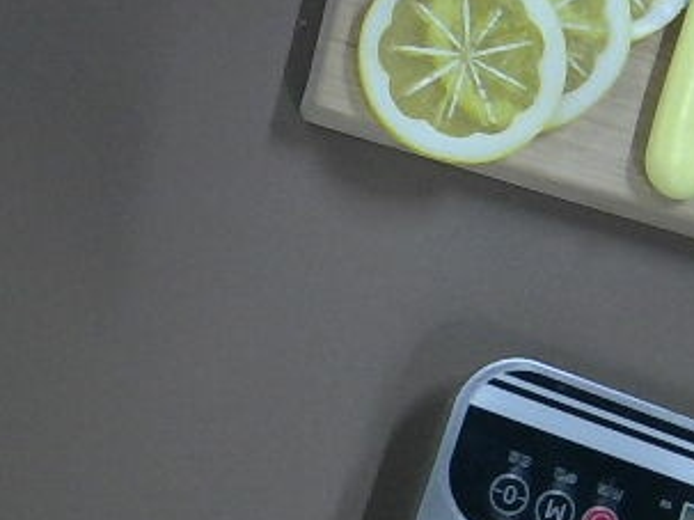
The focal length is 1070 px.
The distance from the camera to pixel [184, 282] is 12.1 inches.
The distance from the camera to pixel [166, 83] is 12.3 inches.
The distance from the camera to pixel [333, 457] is 12.4 inches.
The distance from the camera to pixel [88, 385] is 11.7 inches.
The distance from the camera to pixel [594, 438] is 12.4 inches.
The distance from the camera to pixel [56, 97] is 11.9 inches.
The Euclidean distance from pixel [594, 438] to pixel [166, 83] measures 6.3 inches.
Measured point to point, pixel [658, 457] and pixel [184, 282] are 5.8 inches apart.
